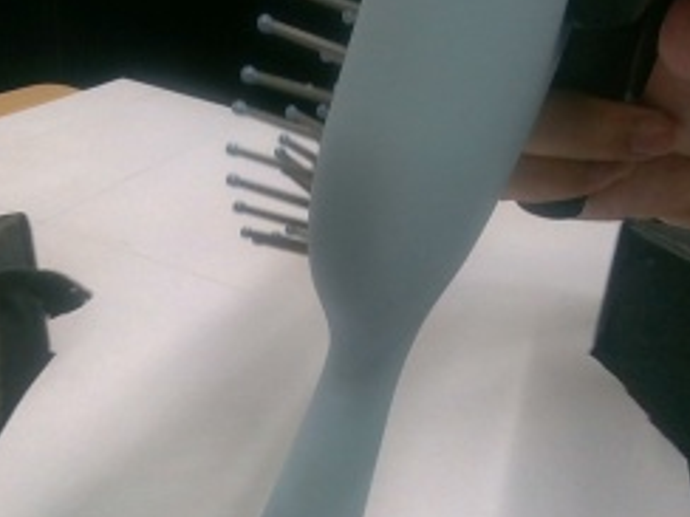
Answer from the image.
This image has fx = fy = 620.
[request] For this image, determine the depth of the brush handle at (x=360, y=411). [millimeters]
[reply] Approximately 117 millimeters.
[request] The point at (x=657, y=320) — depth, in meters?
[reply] 0.083 meters or so.
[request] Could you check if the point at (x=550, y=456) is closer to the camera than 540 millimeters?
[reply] Yes
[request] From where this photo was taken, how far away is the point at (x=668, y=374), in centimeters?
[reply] Somewhere near 8.2 centimeters.
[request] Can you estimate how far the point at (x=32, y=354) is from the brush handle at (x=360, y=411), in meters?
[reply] It's about 0.059 meters.
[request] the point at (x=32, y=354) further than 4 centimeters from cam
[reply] Yes
